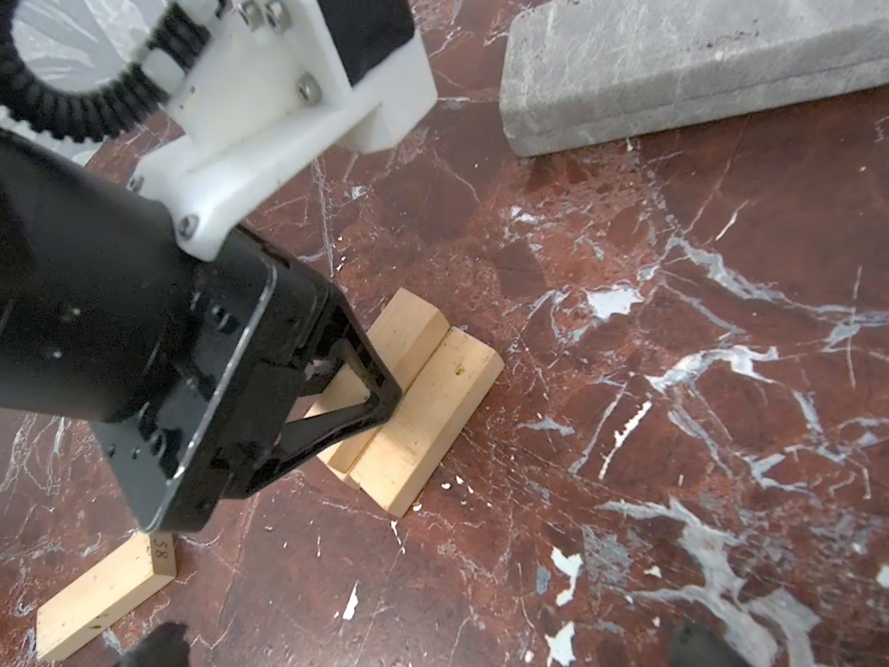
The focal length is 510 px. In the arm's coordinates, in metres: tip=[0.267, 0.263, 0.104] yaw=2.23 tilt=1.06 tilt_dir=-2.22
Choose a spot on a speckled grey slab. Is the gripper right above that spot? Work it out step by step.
Speckled grey slab: pixel (721, 28)
Going straight down, the gripper lands at: (540, 661)
Offset right in the image ≈ 0.109 m
Offset up in the image ≈ 0.205 m
Image right, in the arm's axes = (cos(yaw), sin(yaw)) = (cos(2.23), sin(2.23)) = (-0.612, 0.790)
Image up, in the arm's axes = (-sin(yaw), cos(yaw)) = (-0.790, -0.612)
Move = offset right × image right + offset up × image up = 0.109 × (-0.612, 0.790) + 0.205 × (-0.790, -0.612) = (-0.229, -0.039) m
New position = tip + move = (0.267, 0.263) + (-0.229, -0.039) = (0.038, 0.224) m
Distance to move = √((-0.229)² + (-0.039)²) = 0.232 m
Lined up (within 0.02 m)? 0.232 ≥ 0.02, so no
